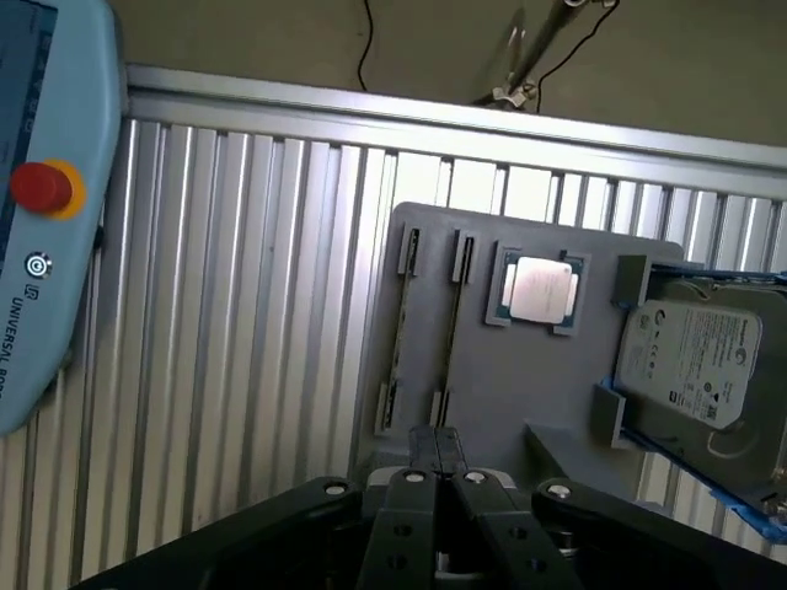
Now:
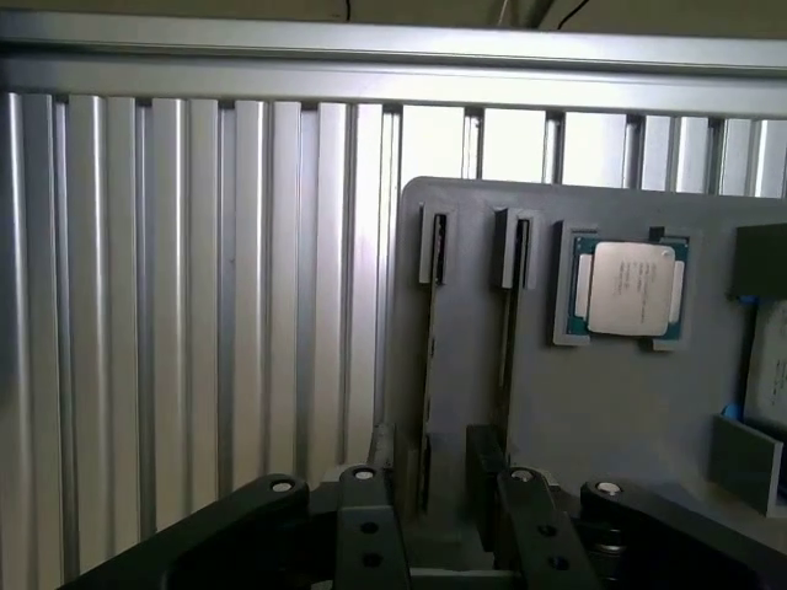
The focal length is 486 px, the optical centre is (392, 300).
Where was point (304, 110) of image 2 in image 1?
[331, 149]
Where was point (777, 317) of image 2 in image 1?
[635, 318]
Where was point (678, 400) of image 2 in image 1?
[571, 370]
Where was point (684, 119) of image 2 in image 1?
[591, 178]
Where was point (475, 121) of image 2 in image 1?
[448, 165]
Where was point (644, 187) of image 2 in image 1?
[560, 222]
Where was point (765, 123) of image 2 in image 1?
[646, 186]
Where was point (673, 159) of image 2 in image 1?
[582, 204]
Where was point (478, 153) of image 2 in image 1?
[448, 188]
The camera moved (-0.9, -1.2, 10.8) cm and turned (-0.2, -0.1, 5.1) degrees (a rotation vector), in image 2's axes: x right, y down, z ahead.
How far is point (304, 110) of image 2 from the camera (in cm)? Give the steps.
Match in image 1: (331, 149)
Lens distortion: small
With the camera's turn undone = (331, 149) rotated by (0.2, 0.1, -5.1) degrees = (319, 153)
Disparity in y = 153 - 110 = 43 px
Pixels from centre = 153 - 300 = -147 px
Depth = (focal length * move down - pixels from centre * move ahead) / disparity = (486 * (-1.2) - (-147) * 10.8) / 43 = (-583.2 - (-1587.6)) / 43 = 1004.4 / 43 = 23.4 cm
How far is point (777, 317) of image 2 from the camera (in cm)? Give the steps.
Match in image 1: (635, 318)
Lens distortion: small
With the camera's turn undone = (635, 318) rotated by (0.2, 0.1, -5.1) degrees = (637, 295)
Disparity in x = 637 - 777 = -140 px
Pixels from centre = 637 - 392 = 245 px
Depth = (focal length * move right - pixels from centre * move ahead) / disparity = (486 * (-0.9) - 245 * 10.8) / (-140) = (-437.4 - 2646) / (-140) = -3083.4 / (-140) = 22.0 cm
